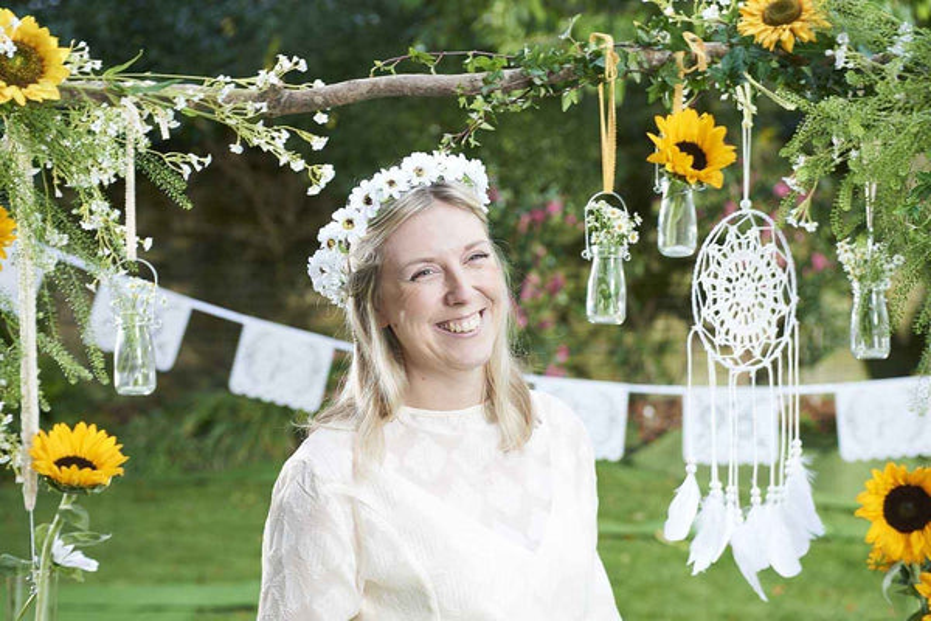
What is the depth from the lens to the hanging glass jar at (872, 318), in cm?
211.3
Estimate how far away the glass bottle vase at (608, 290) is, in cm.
213.3
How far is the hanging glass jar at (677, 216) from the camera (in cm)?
205.9
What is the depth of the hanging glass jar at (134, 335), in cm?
208.2
